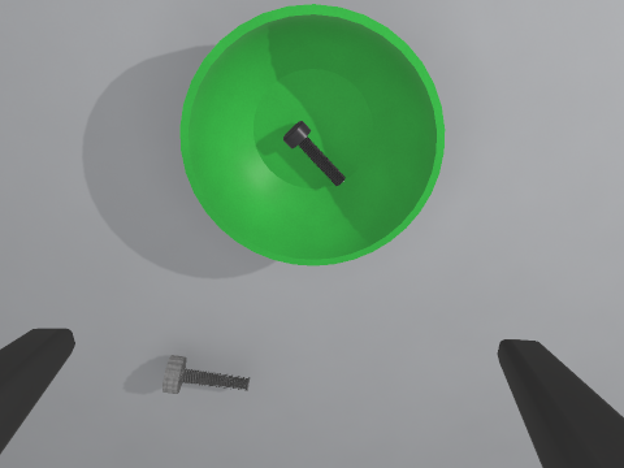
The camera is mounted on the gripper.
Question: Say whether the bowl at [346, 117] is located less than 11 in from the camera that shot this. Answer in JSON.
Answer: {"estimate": true}

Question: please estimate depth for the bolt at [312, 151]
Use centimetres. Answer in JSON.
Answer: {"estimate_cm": 19.2}

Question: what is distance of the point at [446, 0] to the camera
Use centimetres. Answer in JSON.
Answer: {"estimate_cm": 17.8}

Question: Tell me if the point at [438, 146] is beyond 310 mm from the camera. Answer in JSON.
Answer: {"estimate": false}

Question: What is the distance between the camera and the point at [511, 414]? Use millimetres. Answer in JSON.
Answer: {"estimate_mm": 275}

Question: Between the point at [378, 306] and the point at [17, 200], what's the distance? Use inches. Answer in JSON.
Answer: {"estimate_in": 7.1}

